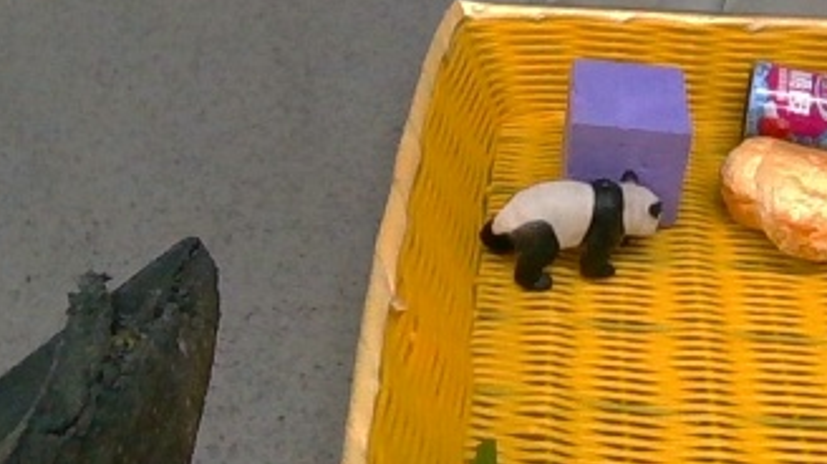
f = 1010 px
Is the yellow tray basket at pixel (387, 276) at a distance of less than 14 cm from the tips of the gripper fingers? Answer yes or no.
no
